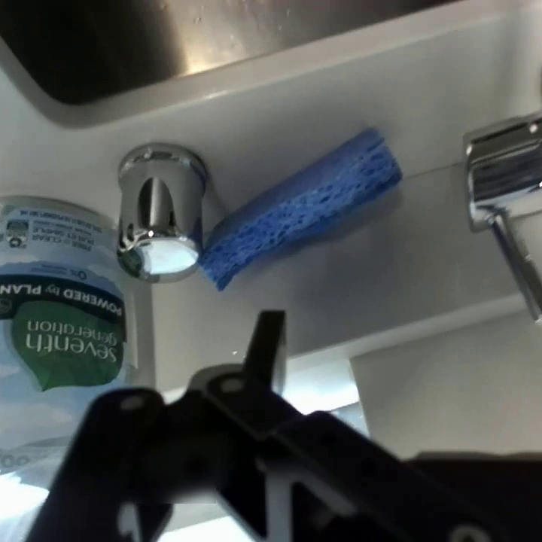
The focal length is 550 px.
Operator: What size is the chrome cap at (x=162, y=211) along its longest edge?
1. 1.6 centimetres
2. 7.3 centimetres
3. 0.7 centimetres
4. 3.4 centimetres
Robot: 2.
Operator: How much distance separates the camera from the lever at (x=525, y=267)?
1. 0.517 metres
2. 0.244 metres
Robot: 2.
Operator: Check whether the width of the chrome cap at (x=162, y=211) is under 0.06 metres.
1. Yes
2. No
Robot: 1.
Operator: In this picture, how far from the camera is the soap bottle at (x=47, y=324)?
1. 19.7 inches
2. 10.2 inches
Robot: 2.
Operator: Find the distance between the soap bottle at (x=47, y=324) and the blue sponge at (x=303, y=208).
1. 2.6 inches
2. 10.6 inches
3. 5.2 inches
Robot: 3.
